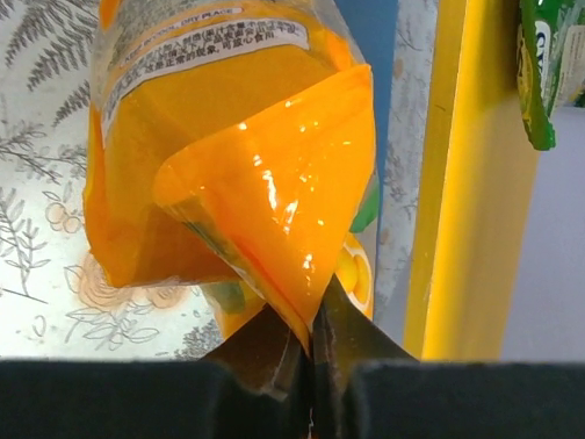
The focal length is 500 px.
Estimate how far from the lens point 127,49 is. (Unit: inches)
~4.5 inches
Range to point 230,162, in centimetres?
~9.1 centimetres
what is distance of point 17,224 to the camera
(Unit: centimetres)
~22.0 centimetres
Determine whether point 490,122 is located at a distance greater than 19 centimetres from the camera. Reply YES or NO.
YES
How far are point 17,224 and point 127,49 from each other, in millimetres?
~138 millimetres
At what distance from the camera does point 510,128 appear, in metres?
~0.281 metres
